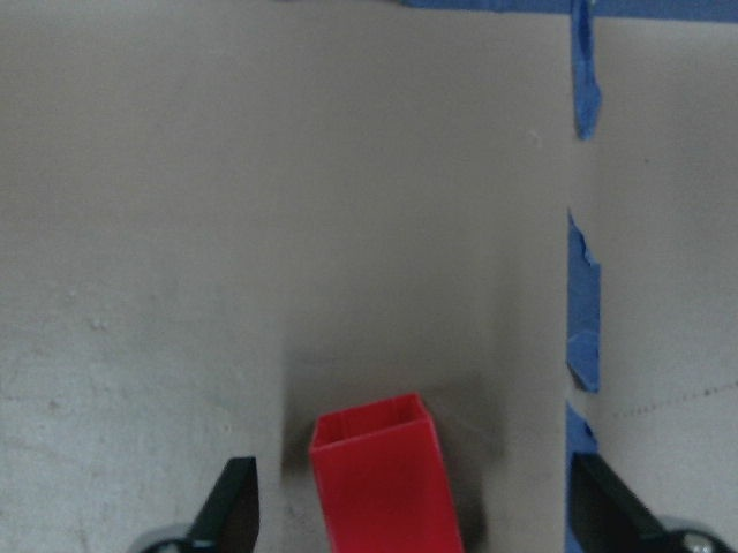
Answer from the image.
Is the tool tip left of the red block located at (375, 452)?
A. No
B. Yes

A

